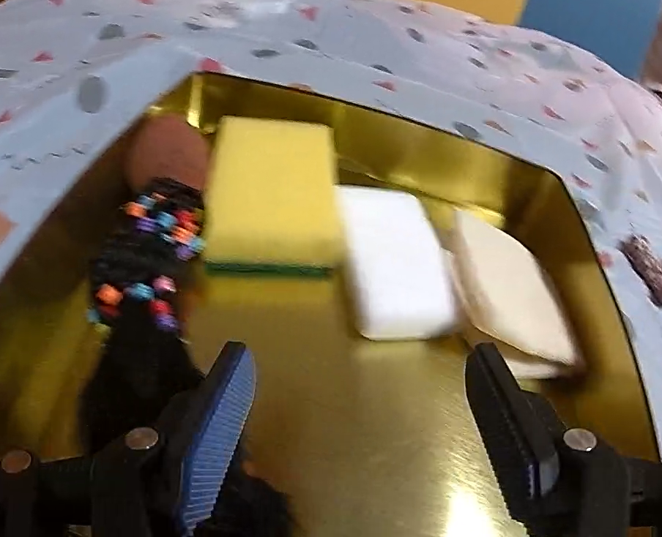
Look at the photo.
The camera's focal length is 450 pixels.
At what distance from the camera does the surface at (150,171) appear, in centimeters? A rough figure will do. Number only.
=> 21
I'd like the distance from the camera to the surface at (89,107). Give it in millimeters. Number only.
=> 296
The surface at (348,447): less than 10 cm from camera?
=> no
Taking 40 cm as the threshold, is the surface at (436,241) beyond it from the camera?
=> no
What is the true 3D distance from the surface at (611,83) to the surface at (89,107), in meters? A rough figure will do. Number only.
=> 0.77
